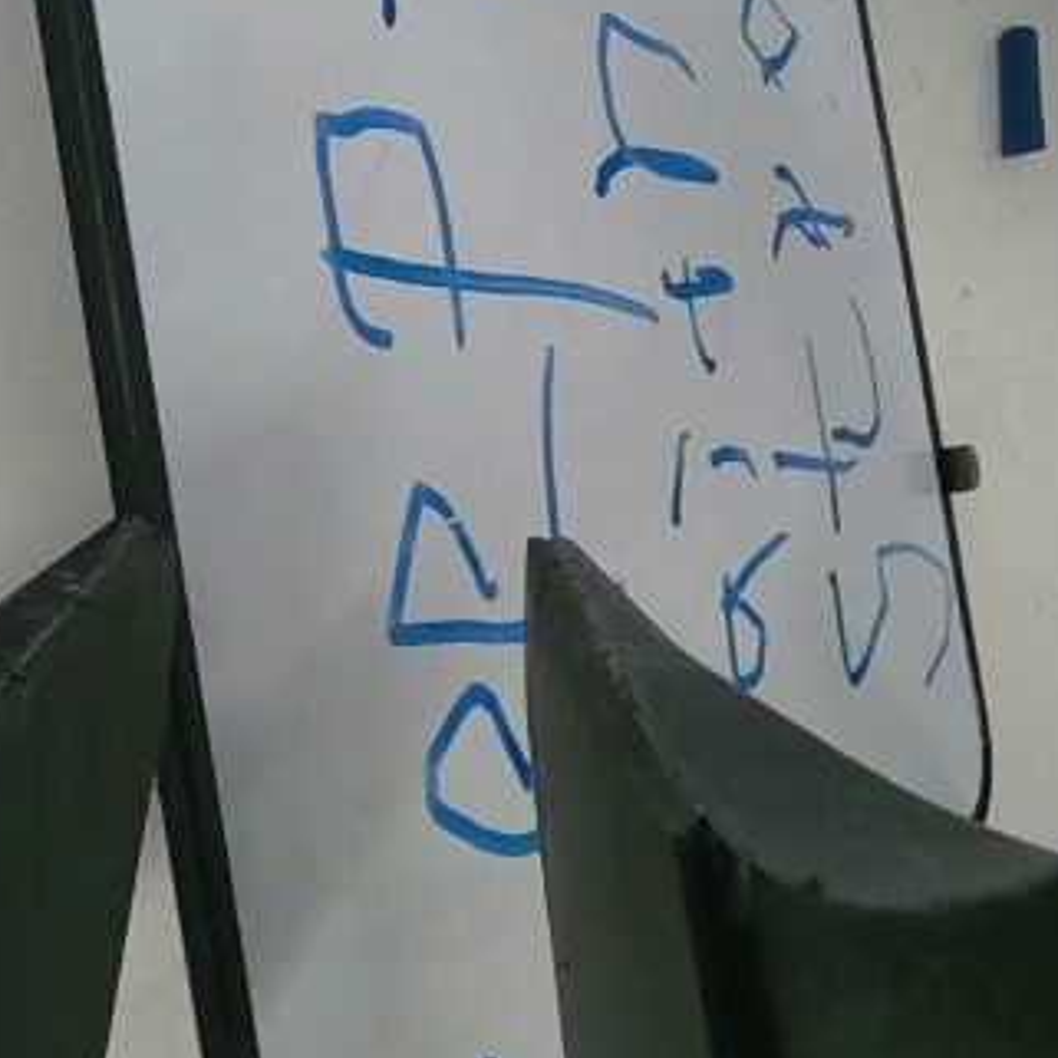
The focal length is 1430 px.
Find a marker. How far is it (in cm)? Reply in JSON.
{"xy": [1020, 84], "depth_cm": 45.1}
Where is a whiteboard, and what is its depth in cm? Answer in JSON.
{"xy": [486, 77], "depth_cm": 23.8}
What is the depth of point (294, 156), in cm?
19.5
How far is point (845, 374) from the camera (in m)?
0.352
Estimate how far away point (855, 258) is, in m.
0.369
